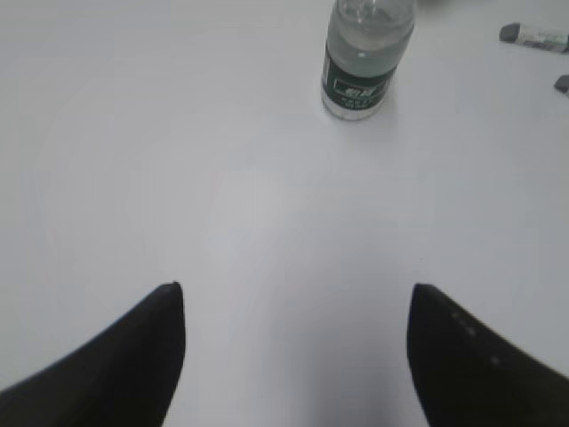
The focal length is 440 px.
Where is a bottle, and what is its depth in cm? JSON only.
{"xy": [370, 31], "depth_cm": 29.4}
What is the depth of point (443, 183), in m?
0.384
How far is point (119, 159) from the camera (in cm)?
39.5
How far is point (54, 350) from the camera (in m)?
0.350
